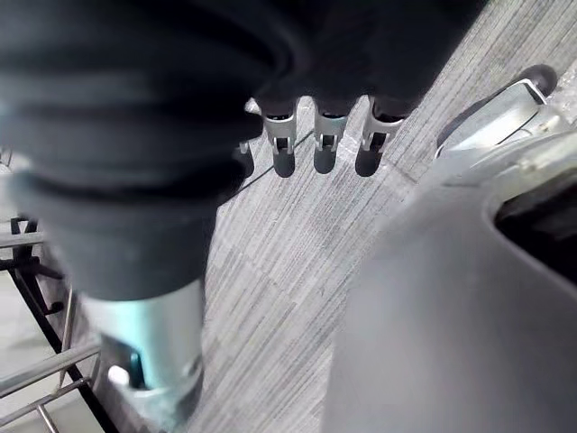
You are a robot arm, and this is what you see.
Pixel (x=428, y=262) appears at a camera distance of 11 cm.
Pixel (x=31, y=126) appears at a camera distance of 4 cm.
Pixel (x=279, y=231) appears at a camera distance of 67 cm.
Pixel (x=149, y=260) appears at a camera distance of 6 cm.
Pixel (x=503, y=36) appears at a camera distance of 42 cm.
